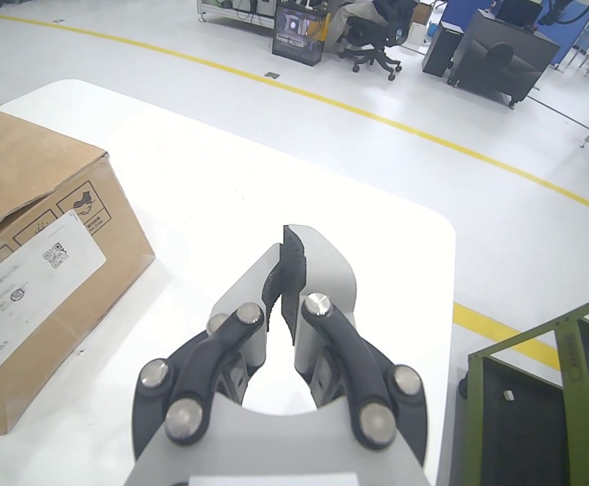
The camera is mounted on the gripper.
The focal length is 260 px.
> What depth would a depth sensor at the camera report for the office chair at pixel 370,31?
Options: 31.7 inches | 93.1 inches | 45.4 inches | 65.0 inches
93.1 inches
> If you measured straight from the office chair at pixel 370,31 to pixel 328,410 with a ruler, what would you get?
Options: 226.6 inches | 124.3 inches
124.3 inches
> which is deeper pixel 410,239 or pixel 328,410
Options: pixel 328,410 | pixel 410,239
pixel 410,239
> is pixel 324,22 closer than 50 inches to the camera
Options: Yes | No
No
